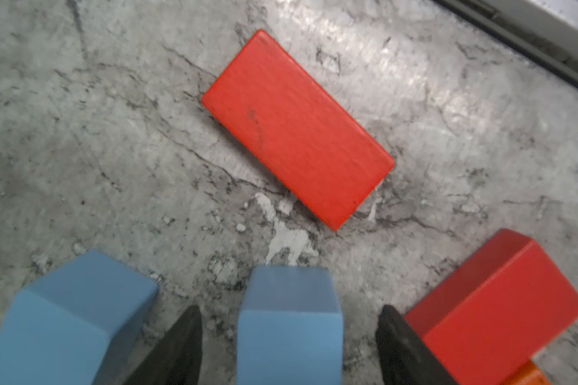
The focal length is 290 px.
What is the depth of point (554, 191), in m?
0.104
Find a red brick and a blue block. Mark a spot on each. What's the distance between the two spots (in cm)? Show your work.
Red brick: pixel (497, 308), depth ≈ 9.1 cm
Blue block: pixel (290, 339), depth ≈ 7.7 cm
Offset across the image ≈ 6.6 cm
Depth offset = 9.1 − 7.7 = 1.4 cm
Total distance = √(offset across the image² + depth offset²) = √(6.6² + 1.4²) = 6.7 cm
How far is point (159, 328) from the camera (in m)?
0.107
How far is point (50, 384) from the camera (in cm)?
7.8
